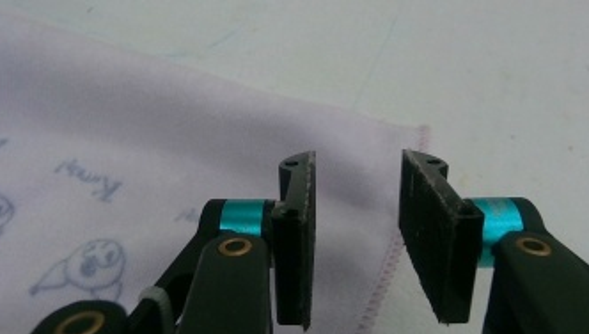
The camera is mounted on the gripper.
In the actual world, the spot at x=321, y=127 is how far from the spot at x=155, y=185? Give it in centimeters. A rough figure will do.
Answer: roughly 7 cm
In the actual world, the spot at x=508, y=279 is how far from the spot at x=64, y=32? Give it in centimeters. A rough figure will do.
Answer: roughly 22 cm
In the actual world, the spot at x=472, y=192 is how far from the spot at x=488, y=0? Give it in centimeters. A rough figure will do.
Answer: roughly 12 cm
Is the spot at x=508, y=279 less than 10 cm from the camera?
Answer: yep
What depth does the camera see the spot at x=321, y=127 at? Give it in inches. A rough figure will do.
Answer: I'd estimate 7 in.
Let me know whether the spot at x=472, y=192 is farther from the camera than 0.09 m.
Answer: yep
